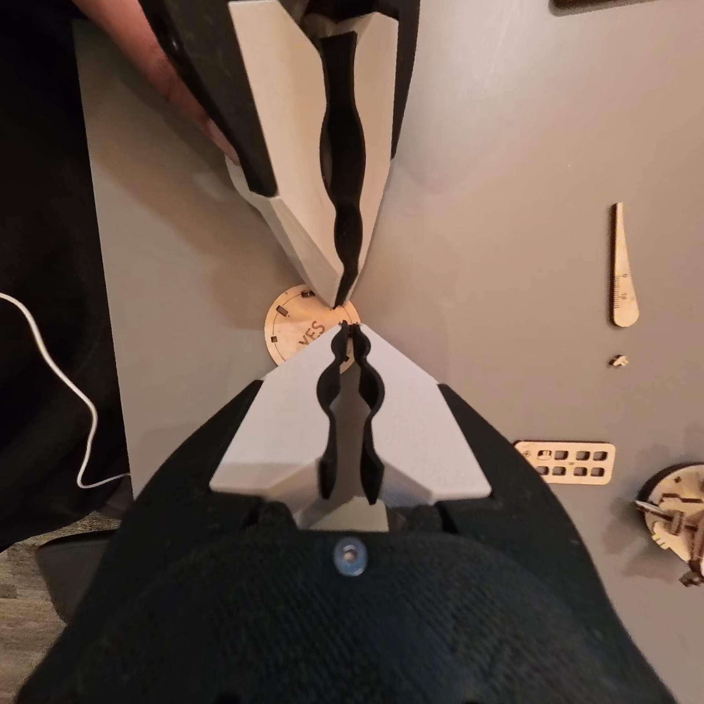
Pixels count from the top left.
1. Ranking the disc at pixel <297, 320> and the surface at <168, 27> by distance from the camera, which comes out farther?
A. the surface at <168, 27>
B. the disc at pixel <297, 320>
B
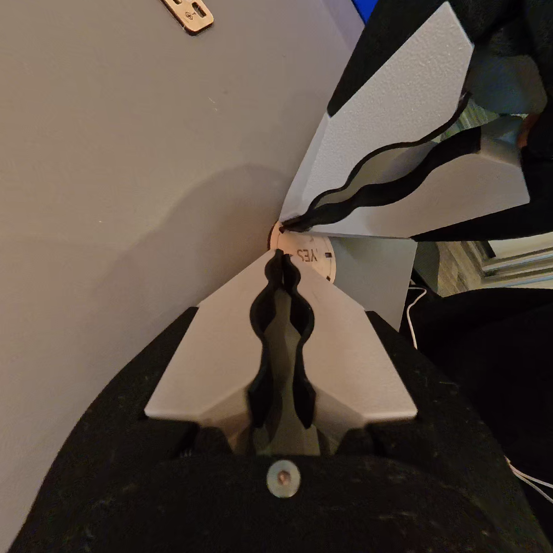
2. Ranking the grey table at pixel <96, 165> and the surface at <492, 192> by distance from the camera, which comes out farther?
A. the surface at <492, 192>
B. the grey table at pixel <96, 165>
B
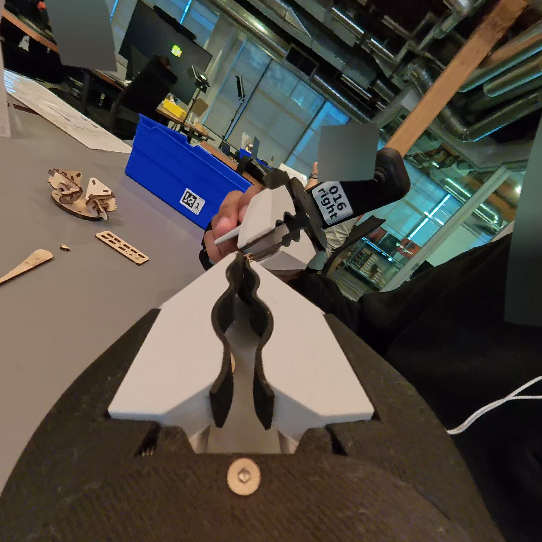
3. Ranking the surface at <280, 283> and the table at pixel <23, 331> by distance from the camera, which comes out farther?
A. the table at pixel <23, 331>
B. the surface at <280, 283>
A
